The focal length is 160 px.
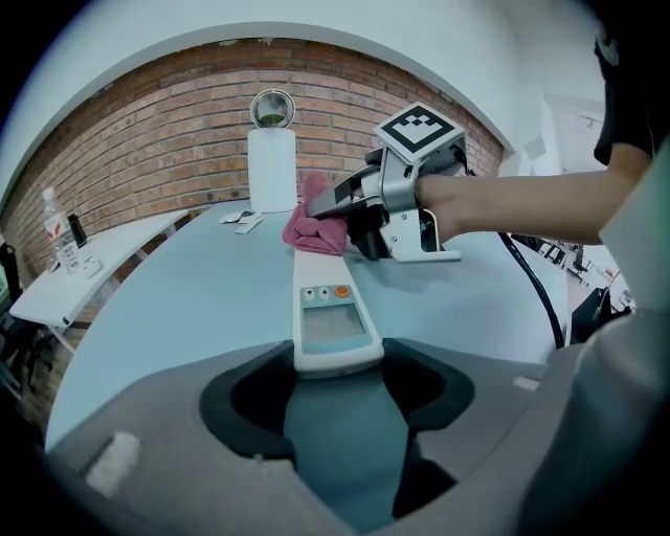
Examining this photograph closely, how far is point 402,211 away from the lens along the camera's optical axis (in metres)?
0.134

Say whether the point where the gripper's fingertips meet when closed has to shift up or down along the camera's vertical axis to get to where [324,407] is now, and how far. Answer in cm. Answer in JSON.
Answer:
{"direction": "down", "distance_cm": 3.1}

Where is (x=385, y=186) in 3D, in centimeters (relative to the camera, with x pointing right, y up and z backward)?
(4.0, 6.4, -12.3)

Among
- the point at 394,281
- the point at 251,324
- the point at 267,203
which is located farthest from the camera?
the point at 267,203

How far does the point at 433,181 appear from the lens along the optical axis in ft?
0.406

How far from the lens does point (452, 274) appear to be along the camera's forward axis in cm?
20.4

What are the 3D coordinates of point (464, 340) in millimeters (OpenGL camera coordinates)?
(113, -71, -112)

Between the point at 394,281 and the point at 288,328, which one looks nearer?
the point at 288,328

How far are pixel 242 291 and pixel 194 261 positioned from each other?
0.387 ft

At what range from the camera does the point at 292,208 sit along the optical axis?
0.429m

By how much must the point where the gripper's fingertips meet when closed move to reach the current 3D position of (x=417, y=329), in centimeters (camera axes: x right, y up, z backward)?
(6.1, -0.5, -1.5)

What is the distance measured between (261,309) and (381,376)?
0.365 feet

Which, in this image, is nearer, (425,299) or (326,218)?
(425,299)

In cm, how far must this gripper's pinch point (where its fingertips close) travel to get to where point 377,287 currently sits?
7.5

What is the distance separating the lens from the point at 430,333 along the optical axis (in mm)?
120

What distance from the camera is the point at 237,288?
0.487 ft

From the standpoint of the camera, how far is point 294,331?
9.5 cm

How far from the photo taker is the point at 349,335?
9.4 centimetres

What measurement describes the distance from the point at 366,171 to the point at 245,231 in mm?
242

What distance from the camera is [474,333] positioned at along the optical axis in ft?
0.385

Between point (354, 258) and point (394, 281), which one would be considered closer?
point (394, 281)

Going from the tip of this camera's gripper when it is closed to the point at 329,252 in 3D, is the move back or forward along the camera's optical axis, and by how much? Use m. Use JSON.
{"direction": "forward", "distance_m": 0.080}

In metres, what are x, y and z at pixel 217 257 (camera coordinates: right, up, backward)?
(-0.173, 0.008, -0.195)

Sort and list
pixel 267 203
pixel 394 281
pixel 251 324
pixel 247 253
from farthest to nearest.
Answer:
pixel 267 203, pixel 247 253, pixel 394 281, pixel 251 324

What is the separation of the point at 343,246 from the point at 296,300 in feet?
0.348

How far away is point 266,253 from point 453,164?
26.2 centimetres

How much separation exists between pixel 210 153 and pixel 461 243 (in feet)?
2.828
